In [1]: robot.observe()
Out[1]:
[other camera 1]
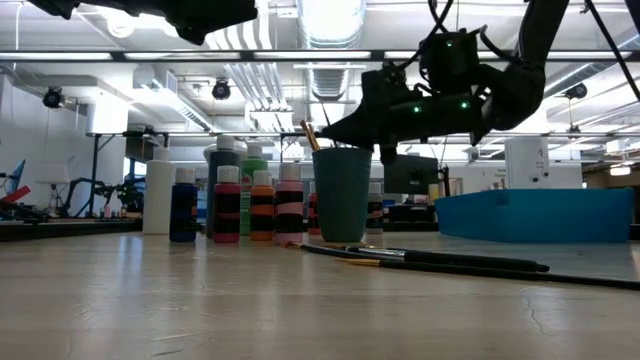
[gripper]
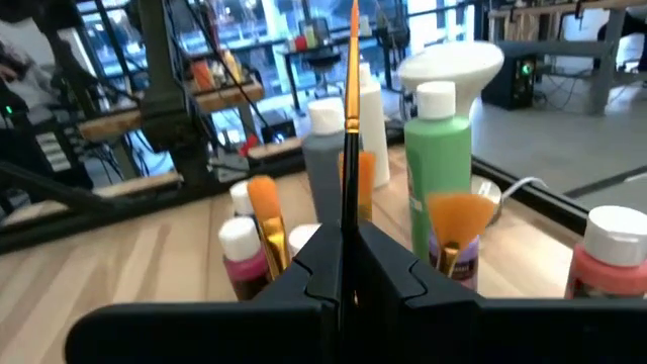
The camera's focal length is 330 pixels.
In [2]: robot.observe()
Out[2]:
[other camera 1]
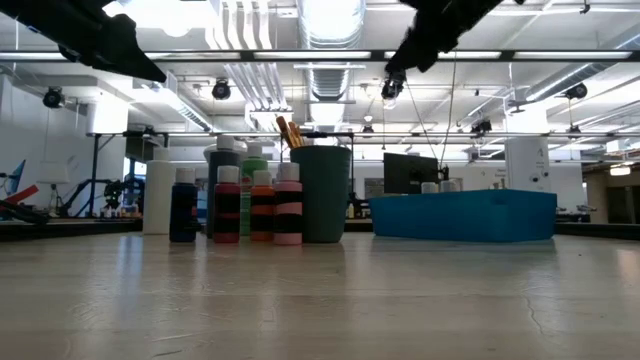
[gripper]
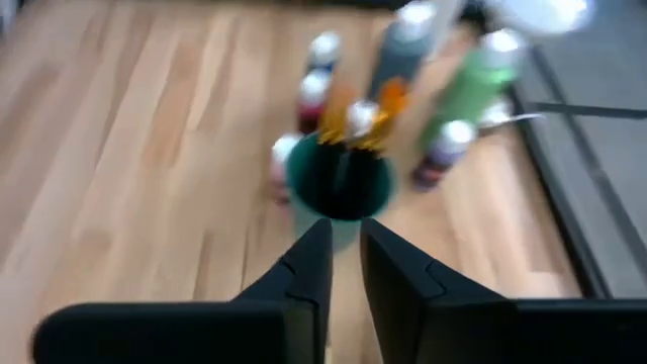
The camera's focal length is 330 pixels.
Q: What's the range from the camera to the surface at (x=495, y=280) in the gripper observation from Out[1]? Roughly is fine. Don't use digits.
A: Eleven inches
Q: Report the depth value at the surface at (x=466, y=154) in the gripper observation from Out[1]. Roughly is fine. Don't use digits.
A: Ten inches
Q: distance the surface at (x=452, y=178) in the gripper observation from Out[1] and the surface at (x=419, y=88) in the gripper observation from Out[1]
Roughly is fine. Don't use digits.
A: Three inches
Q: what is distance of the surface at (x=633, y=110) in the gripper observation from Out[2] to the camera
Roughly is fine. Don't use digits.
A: Seventy-one inches
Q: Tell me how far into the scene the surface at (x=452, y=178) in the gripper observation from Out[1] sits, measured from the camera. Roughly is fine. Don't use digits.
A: Ten inches
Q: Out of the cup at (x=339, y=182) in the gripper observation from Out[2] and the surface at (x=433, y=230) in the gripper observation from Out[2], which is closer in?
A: The cup at (x=339, y=182) in the gripper observation from Out[2]
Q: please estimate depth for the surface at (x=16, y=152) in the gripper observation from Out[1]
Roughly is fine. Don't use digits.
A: Fifty-four inches
